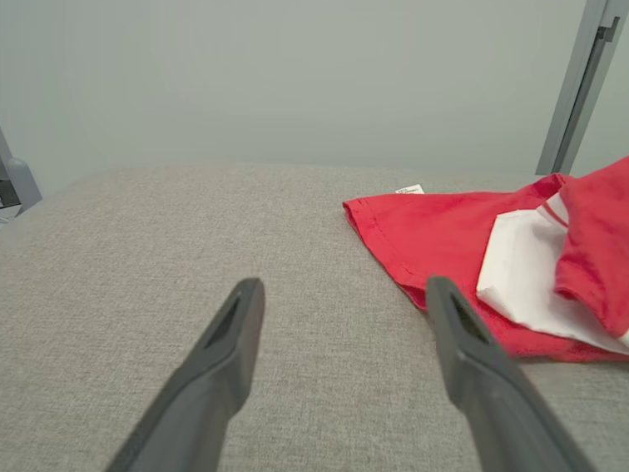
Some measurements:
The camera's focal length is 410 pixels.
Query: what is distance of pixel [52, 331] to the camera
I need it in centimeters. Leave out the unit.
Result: 24.1
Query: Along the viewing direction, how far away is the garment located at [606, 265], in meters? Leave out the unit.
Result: 0.187
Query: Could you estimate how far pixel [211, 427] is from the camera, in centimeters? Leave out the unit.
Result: 7.0
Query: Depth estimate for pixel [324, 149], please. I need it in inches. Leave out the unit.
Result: 28.9
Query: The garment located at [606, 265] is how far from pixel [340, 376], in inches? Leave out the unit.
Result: 5.7
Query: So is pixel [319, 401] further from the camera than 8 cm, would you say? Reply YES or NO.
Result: YES
